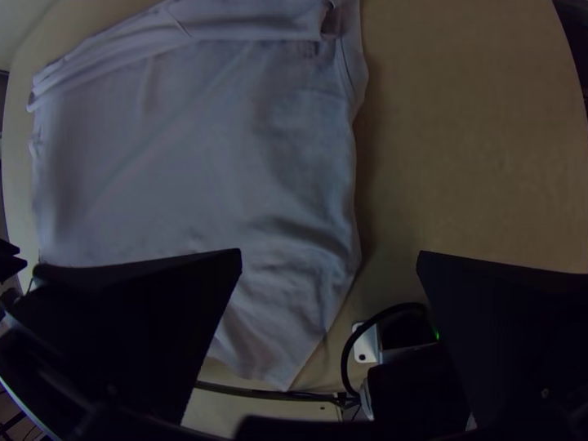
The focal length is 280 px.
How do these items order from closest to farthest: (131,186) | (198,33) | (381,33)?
(381,33) < (198,33) < (131,186)

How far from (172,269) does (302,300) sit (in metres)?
0.224

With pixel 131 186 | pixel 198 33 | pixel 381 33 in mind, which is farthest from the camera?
pixel 131 186

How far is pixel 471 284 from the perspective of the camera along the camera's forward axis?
0.220ft

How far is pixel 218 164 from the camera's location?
0.270 metres

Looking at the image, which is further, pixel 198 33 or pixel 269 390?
pixel 269 390

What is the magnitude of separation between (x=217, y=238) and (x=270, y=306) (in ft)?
0.297

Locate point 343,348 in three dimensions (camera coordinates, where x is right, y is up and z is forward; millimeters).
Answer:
(50, -143, 285)

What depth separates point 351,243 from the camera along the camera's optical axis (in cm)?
25.0

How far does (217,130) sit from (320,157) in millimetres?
109

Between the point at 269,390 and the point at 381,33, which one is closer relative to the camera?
the point at 381,33

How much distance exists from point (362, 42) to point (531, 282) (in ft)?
0.839

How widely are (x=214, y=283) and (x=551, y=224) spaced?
0.324m

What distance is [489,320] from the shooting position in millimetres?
58

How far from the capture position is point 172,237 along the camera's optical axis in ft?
0.988

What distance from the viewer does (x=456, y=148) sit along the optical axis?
0.222 m

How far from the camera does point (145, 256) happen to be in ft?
1.042

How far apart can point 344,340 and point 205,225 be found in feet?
0.627

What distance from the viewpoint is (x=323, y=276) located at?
0.270m

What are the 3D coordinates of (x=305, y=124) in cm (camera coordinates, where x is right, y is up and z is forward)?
(0.9, 8.6, 24.1)

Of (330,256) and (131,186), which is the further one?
(131,186)

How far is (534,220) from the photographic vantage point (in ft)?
0.700

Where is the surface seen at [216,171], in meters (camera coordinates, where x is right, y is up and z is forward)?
(-0.078, 0.048, 0.272)
